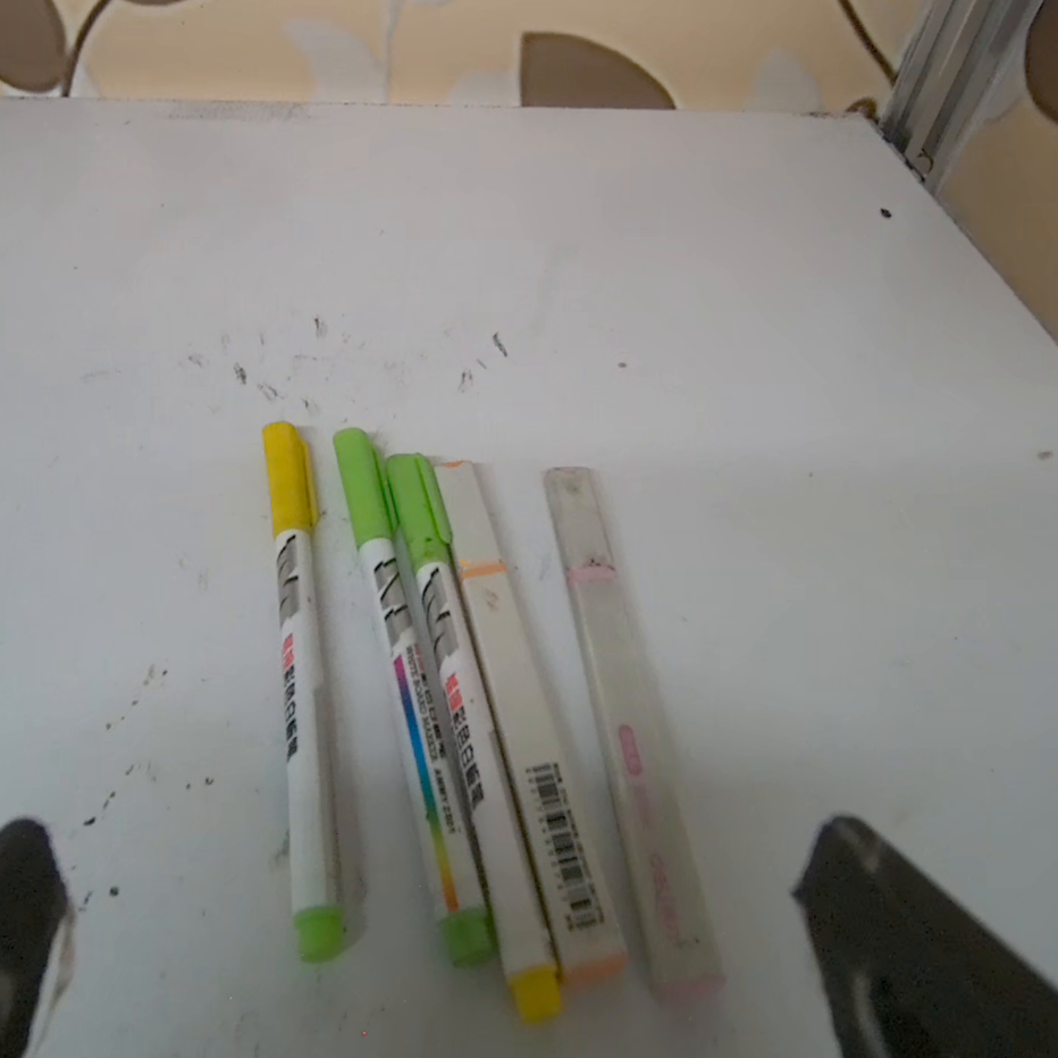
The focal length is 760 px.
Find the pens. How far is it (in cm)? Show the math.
Location: (305, 689)
Opposite edges: (283, 422), (324, 962)
Size in the image = √((324 - 283)² + (962 - 422)²) = 542 px
True size ≈ 14.0 cm
Distance = focal length × true size / size in the image = 760 × 14.0 / 542 = 19.6 cm
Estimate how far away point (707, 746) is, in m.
0.193
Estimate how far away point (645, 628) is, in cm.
21.5
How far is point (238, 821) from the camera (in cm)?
17.9
